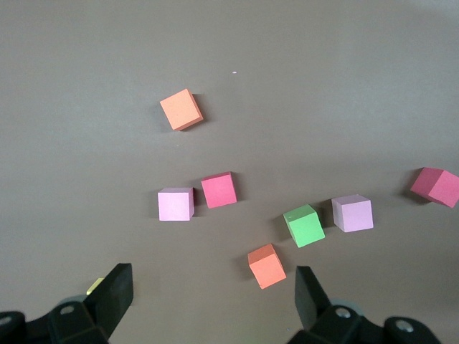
Are the gripper fingertips closer than 69 cm to the orange block seen at x=182, y=111?
a. Yes
b. No

a

Say how far the tool tip is from the pink block seen at x=219, y=188.
a. 5 cm
b. 40 cm
c. 10 cm
d. 20 cm

b

